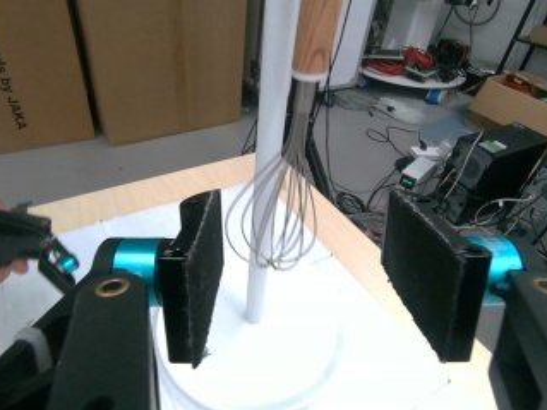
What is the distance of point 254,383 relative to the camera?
1.169 ft

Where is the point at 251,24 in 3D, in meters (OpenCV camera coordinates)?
(-0.128, -1.035, 2.134)

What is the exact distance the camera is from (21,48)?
4.815 feet

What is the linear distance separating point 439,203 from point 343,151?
614mm

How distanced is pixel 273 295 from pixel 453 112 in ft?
8.581

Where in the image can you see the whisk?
(280, 206)

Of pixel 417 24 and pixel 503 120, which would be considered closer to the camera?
pixel 503 120

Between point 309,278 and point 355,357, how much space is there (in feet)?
0.345

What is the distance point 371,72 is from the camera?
105.89 inches

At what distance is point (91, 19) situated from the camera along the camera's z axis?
1.464m

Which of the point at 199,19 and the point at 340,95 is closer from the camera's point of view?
the point at 199,19

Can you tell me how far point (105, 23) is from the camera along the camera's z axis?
4.908ft

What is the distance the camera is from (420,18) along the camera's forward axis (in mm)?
2669

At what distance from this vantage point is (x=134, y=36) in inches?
62.51

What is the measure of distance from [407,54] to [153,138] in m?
1.907

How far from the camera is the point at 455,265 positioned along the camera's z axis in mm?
69

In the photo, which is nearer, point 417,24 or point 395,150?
point 395,150

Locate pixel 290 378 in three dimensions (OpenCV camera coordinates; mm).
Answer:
(17, 170, 364)
